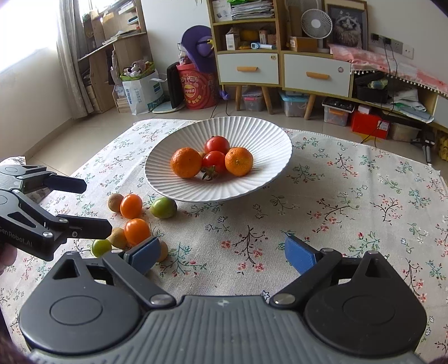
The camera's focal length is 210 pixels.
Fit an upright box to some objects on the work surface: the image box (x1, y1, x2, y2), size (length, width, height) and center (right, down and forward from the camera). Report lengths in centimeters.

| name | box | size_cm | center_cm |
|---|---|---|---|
| orange tomato | [124, 218, 151, 246] | [3.0, 2.6, 2.6] | [-9.9, 6.1, 22.3] |

